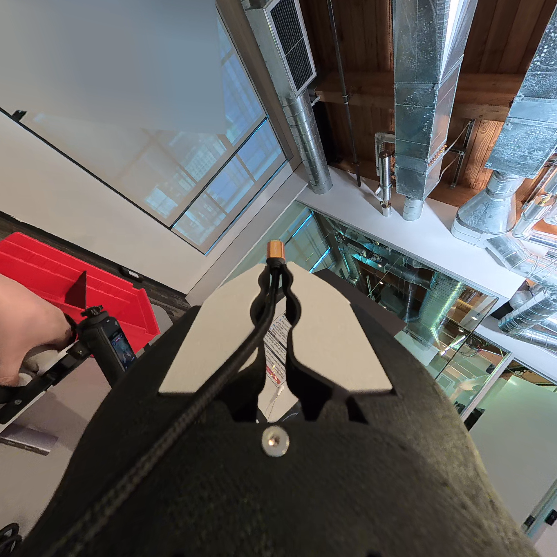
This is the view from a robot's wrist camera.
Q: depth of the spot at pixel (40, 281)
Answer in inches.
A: Depth: 20.7 in.
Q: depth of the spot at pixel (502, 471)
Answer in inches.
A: Depth: 113.4 in.
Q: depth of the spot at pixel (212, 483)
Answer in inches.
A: Depth: 1.7 in.
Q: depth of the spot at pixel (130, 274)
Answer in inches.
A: Depth: 112.9 in.
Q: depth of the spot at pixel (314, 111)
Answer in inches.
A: Depth: 126.5 in.
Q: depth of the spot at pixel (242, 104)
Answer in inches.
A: Depth: 115.7 in.
